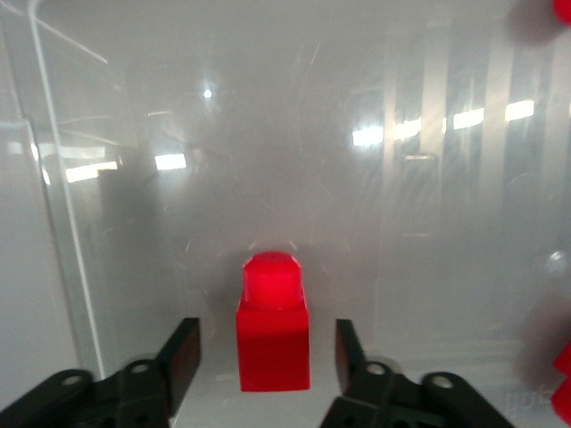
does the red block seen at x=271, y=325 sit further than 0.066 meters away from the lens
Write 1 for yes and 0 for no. 1
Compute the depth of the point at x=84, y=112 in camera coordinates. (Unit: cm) 16.3 centimeters
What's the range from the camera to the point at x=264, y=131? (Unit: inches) 6.5 inches
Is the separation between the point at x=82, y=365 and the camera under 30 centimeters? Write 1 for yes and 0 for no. 1
